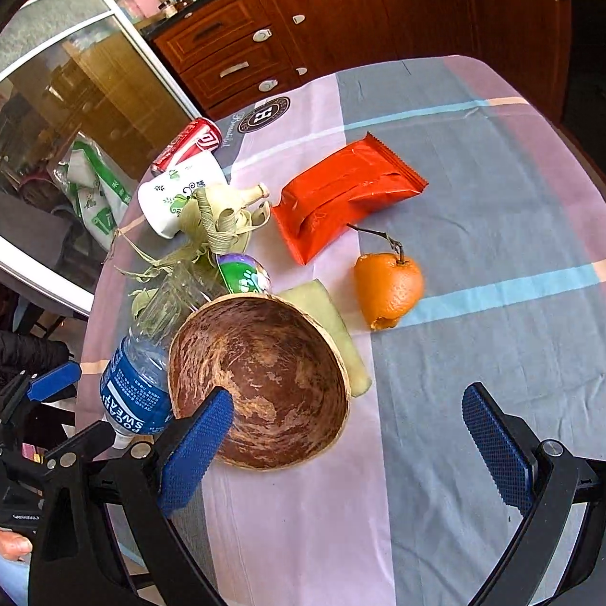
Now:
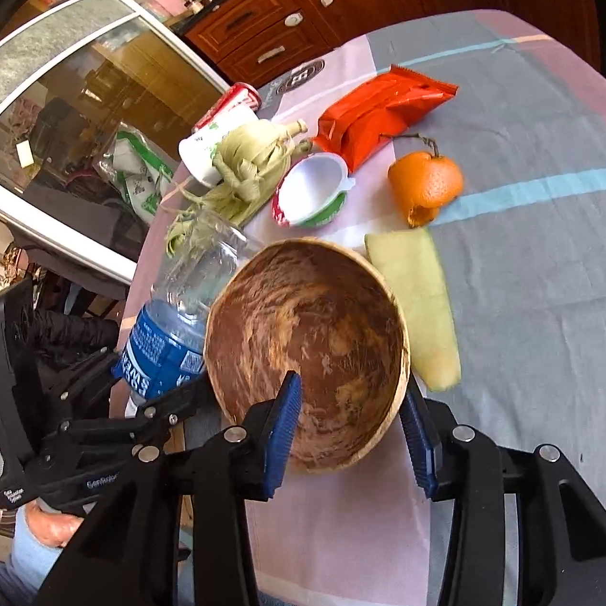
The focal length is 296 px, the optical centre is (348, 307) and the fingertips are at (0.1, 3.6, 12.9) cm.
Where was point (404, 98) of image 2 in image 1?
[372, 189]
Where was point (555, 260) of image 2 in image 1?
[499, 366]
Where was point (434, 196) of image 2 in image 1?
[397, 308]
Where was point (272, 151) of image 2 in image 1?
[236, 221]
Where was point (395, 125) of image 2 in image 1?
[361, 216]
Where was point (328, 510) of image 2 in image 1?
[309, 558]
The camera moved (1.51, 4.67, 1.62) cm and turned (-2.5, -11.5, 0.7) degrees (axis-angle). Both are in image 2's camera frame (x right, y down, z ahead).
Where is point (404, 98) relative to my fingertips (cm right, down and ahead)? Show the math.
Match in image 1: (372, 189)
Lens distortion: too large to triangulate
Depth ≈ 15.6 cm
Right of the camera ≈ 3.7 cm
Down from the camera ≈ -13.8 cm
Offset = (right, down, depth) - fingertips = (3.7, -13.8, 15.6) - (0.1, 3.6, 12.9) = (3.6, -17.4, 2.7) cm
Between the fingers? no
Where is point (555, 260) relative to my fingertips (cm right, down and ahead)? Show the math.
Match in image 1: (499, 366)
Lens distortion: too large to triangulate
Depth ≈ 11.0 cm
Right of the camera ≈ 9.5 cm
Down from the camera ≈ -2.2 cm
Offset = (right, down, depth) - fingertips = (9.5, -2.2, 11.0) - (0.1, 3.6, 12.9) = (9.4, -5.8, -1.9) cm
Between the fingers? no
